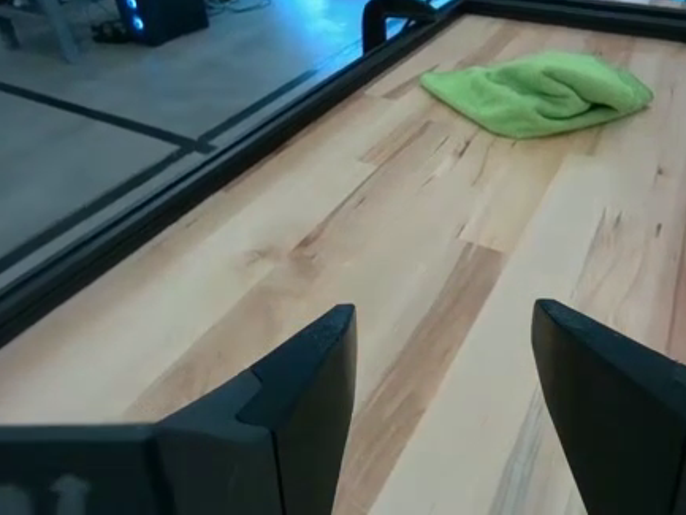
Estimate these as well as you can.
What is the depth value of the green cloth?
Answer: 0.443 m.
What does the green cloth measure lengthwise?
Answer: 0.170 m.
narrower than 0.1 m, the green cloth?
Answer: Yep.
